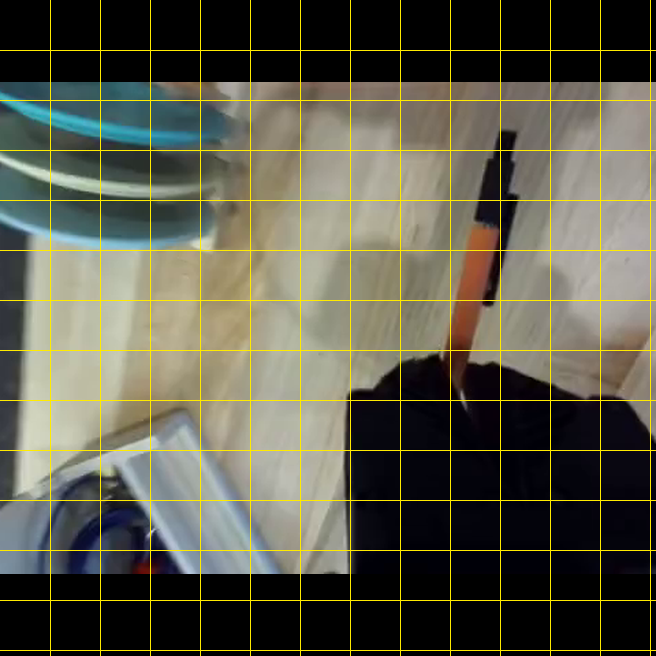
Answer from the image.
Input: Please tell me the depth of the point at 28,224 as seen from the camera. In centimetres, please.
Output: ~21.7 centimetres
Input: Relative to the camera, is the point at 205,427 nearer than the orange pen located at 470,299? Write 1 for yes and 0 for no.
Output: 0
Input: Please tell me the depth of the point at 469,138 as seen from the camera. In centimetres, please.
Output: ~27.4 centimetres
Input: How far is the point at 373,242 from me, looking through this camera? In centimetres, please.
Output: ~30.5 centimetres
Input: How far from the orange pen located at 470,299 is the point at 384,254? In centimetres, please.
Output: ~12.7 centimetres
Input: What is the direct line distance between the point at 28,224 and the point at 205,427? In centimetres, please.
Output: ~20.8 centimetres
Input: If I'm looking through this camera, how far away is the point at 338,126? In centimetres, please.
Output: ~28.8 centimetres
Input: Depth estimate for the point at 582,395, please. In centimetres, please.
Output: ~30.2 centimetres
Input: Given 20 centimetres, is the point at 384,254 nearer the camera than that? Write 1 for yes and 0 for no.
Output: 0
